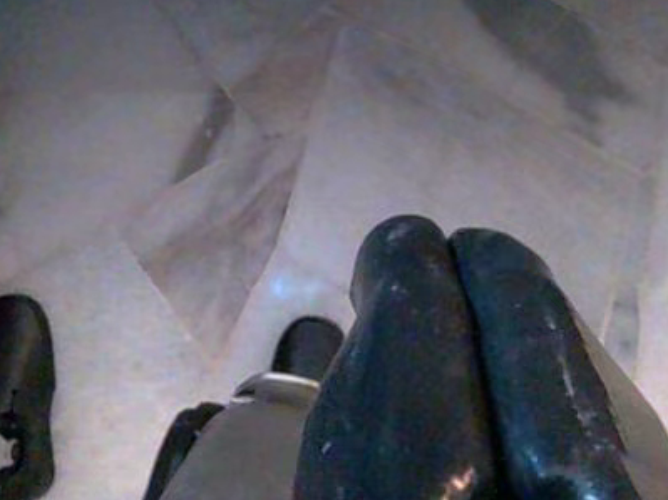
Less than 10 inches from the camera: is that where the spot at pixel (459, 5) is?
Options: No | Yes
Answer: No
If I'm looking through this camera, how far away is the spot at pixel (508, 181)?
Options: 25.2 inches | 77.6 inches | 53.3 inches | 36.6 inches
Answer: 25.2 inches
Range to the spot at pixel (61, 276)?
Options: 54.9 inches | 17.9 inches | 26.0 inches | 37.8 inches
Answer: 26.0 inches
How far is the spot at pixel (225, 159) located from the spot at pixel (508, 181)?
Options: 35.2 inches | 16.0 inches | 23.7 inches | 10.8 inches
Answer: 10.8 inches
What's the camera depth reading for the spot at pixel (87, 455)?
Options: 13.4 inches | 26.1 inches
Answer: 26.1 inches
